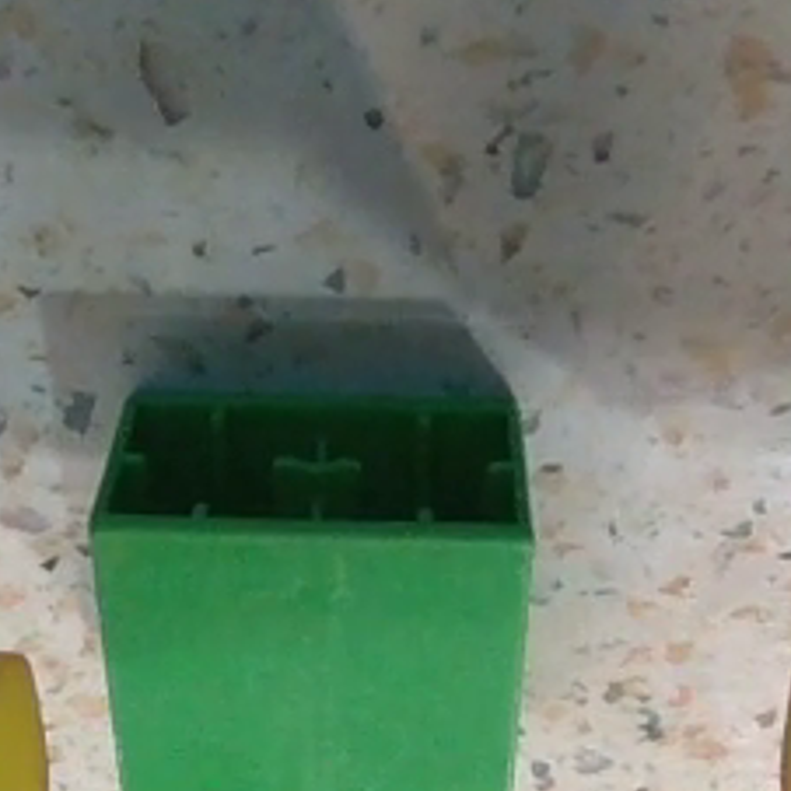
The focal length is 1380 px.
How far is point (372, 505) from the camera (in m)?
0.11
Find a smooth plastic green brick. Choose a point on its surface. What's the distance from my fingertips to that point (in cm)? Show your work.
Where the fingertips would meet: pixel (414, 722), depth ≈ 9.3 cm
Smooth plastic green brick: pixel (313, 673), depth ≈ 10.1 cm
Ahead = object depth - fingertip depth = 10.1 - 9.3 = 0.8 cm
Right of the fingertips ≈ -0.7 cm
Down from the fingertips ≈ -0.1 cm
Distance = sqrt(ahead^2 + right^2 + down^2) = sqrt(0.8^2 + (-0.7)^2 + (-0.1)^2) = 1.1 cm
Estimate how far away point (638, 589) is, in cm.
11.8
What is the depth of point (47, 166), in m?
0.10
